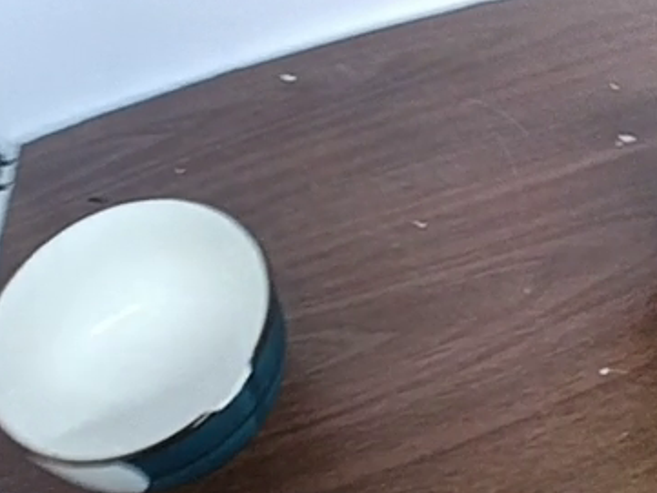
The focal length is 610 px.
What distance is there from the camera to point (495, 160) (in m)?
0.309

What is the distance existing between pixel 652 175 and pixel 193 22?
311 mm

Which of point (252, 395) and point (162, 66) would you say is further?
point (162, 66)

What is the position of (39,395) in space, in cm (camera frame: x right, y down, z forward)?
(-10.1, 5.3, 19.5)

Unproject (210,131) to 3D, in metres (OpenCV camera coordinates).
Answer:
(-0.073, -0.071, 0.369)

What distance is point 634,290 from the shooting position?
0.244 meters

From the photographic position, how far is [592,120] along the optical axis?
1.037ft

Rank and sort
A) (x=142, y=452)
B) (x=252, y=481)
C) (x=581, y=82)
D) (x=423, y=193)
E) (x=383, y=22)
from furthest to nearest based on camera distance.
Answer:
(x=383, y=22), (x=581, y=82), (x=423, y=193), (x=252, y=481), (x=142, y=452)

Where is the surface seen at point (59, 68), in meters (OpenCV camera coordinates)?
(-0.193, -0.128, 0.399)

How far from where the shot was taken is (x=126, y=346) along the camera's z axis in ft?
0.728

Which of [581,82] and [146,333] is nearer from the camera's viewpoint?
[146,333]

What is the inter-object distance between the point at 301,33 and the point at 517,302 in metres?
0.266

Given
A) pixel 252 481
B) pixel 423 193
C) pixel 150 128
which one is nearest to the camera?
pixel 252 481

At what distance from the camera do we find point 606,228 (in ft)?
0.878

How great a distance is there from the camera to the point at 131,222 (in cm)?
23.3

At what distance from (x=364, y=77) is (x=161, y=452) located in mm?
277

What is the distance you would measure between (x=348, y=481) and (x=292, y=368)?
5.6 cm

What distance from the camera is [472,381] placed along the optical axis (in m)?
0.233

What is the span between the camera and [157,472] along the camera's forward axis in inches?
6.92

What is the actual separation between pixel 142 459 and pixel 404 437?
0.325ft

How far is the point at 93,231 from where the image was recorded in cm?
23.4

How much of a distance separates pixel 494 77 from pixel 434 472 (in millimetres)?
242

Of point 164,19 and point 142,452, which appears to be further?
point 164,19
